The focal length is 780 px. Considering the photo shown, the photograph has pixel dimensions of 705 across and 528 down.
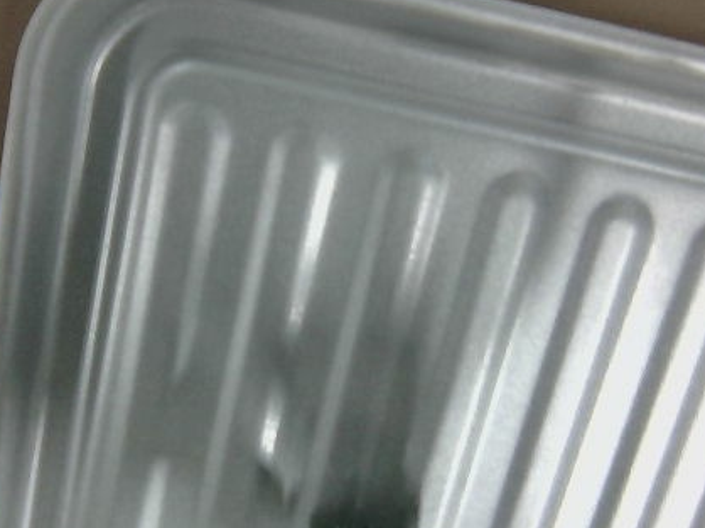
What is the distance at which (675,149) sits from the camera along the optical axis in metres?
0.15

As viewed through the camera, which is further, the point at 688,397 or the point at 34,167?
the point at 688,397

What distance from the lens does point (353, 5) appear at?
0.14 meters

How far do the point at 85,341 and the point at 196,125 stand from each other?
1.83 inches

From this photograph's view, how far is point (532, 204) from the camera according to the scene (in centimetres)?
14.9

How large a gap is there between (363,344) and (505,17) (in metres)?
0.07

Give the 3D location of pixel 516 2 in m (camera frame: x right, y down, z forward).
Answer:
(0.029, -0.046, 0.144)

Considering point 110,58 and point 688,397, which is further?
point 688,397

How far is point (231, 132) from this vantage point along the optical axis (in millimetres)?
143

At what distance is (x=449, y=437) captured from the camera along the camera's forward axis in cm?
15.7

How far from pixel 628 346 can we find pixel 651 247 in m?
0.02

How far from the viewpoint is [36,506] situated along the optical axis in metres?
0.15

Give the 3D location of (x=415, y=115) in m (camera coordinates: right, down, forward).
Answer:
(0.011, -0.027, 0.145)

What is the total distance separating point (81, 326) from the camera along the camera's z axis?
0.483 feet

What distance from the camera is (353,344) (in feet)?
0.50

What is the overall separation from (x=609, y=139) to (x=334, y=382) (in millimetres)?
68

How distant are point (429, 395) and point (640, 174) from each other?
0.06 m

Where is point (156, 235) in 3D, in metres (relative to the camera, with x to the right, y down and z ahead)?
(-0.037, -0.005, 0.146)

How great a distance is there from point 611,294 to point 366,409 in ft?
0.17

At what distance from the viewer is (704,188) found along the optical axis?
151 millimetres
